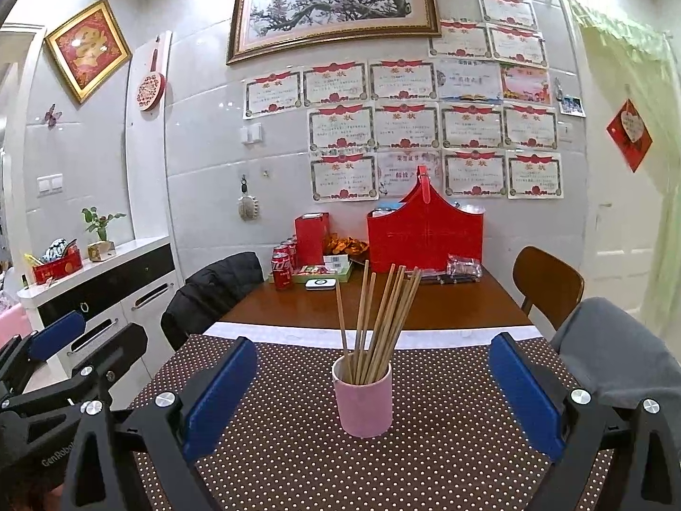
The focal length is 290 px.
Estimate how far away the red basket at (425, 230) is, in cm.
102.6
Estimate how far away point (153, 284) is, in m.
1.15
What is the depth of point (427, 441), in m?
0.35
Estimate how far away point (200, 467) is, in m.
0.28
